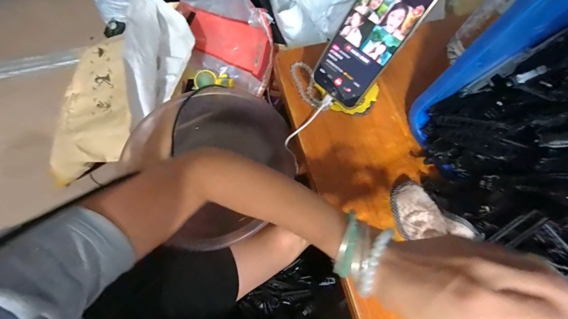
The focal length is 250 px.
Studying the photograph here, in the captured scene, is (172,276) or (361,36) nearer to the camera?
(361,36)

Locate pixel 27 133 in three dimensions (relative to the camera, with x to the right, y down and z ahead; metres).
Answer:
(-1.146, -0.117, 1.116)

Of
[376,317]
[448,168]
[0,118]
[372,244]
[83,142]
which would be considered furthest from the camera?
[0,118]

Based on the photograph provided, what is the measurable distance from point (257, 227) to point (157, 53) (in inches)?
22.53

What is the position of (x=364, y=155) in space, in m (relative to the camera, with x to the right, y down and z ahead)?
(0.119, -0.007, 0.370)

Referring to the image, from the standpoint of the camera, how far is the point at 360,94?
33.4 cm

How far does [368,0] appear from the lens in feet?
0.974

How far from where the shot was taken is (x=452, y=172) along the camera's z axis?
33.6 centimetres

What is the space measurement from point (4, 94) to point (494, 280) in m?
1.637

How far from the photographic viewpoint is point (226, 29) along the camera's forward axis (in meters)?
0.782

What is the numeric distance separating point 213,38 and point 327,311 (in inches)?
33.67

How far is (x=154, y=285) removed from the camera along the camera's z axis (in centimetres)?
43.3

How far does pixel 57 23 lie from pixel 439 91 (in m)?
1.717

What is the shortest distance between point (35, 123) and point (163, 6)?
36.62 inches

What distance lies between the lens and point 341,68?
339 millimetres

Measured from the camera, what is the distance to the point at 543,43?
314mm

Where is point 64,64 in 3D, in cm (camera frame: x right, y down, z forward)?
(-96.8, -41.8, 110.2)

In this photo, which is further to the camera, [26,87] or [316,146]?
[26,87]

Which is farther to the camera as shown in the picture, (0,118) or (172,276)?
(0,118)

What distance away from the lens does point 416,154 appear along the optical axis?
371 millimetres

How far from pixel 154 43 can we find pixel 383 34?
638mm

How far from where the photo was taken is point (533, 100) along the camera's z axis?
30.3 cm

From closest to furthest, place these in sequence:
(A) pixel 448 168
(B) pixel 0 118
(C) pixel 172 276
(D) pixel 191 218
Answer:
(A) pixel 448 168
(C) pixel 172 276
(D) pixel 191 218
(B) pixel 0 118
